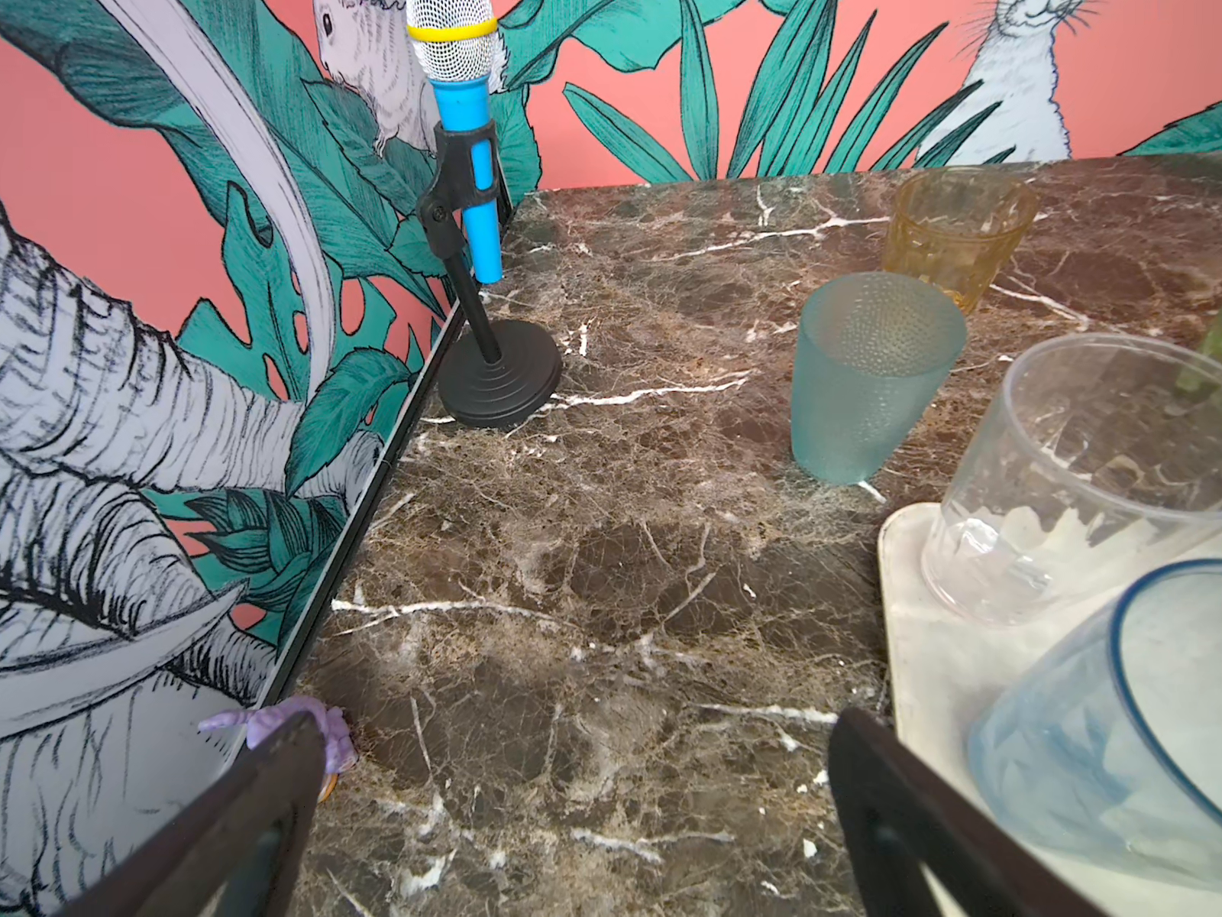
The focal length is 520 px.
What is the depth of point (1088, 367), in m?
0.218
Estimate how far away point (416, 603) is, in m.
0.364
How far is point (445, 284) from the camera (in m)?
0.609
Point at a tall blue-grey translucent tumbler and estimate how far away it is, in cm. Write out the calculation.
Pixel: (884, 329)
Opposite edges: (798, 334), (922, 412)
Size in pixels = √((922 - 798)² + (412 - 334)²) = 146 px
Actual size ≈ 7.5 cm
Depth = focal length × actual size / size in pixels = 520 × 7.5 / 146 = 26.7 cm
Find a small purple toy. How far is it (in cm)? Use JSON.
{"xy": [252, 717], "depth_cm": 25.3}
